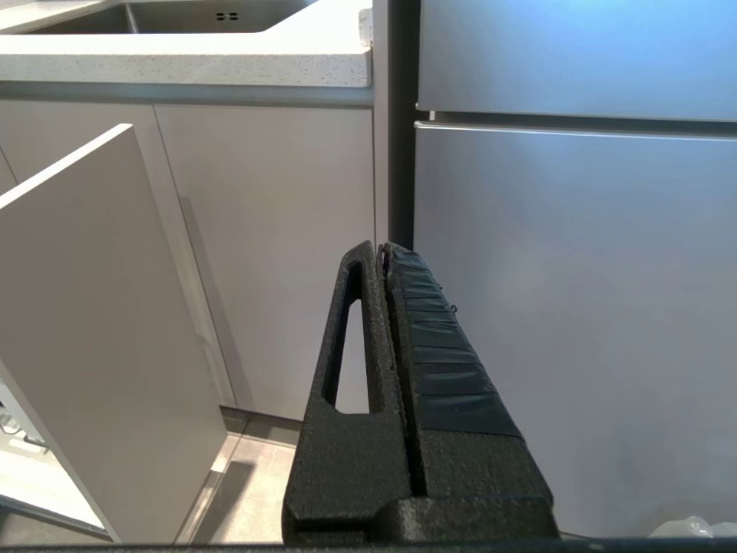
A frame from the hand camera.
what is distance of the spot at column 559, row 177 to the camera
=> About 48.6 centimetres.
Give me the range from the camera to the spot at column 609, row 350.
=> About 59.5 centimetres.
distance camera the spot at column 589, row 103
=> About 44.3 centimetres.
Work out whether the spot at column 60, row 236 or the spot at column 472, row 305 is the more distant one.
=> The spot at column 472, row 305.
